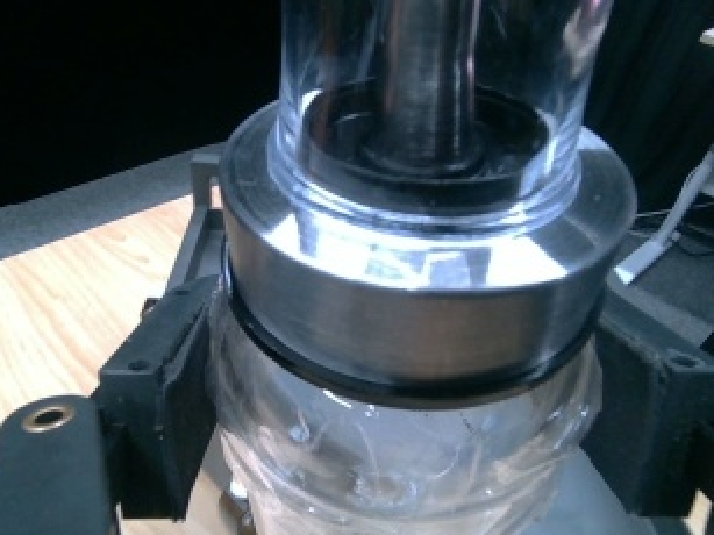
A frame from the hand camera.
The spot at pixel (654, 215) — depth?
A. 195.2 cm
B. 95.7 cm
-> A
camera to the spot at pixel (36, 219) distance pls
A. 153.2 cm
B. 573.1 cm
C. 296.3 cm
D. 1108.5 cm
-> A
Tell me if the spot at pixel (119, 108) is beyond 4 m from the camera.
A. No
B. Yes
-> A
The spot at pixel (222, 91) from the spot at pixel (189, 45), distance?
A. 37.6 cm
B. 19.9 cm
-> B
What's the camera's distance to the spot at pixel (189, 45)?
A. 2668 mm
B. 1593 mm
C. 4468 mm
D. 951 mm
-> B
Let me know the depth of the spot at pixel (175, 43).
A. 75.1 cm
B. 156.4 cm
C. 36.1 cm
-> B
